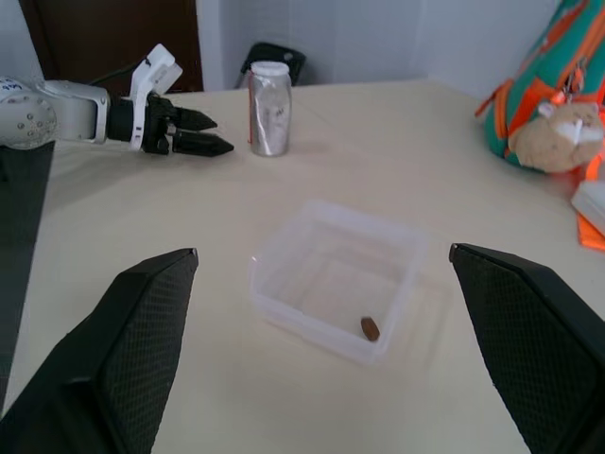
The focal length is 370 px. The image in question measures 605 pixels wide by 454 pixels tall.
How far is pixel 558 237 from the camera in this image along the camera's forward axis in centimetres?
37.7

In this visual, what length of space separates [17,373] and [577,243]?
0.479 metres

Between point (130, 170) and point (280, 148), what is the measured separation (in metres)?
0.182

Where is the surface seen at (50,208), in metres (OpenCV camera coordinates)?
(-0.241, -0.018, 0.360)

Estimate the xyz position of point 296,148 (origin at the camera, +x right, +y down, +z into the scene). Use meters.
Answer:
(-0.001, -0.109, 0.516)

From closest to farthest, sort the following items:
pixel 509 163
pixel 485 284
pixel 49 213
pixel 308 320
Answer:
pixel 485 284 → pixel 308 320 → pixel 49 213 → pixel 509 163

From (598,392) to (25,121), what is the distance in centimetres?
42.5

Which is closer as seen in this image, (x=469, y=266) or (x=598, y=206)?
(x=469, y=266)

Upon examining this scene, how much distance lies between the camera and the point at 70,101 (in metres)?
0.363

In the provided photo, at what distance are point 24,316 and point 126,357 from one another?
258 millimetres

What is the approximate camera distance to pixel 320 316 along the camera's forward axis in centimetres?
27.1

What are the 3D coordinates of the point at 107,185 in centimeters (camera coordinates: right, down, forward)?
(-20.4, -4.4, 39.8)

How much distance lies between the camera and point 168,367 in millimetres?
78

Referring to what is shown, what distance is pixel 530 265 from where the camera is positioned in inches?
2.98

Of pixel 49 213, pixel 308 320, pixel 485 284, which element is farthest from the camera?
pixel 49 213

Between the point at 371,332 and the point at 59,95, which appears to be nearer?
the point at 371,332

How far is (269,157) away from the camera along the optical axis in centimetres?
48.3

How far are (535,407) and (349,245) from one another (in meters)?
0.270

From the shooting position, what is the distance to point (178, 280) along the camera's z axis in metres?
0.087

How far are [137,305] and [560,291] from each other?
3.03 inches

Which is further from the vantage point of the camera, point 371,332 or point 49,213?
point 49,213

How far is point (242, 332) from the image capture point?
255mm

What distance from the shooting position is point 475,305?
0.089m
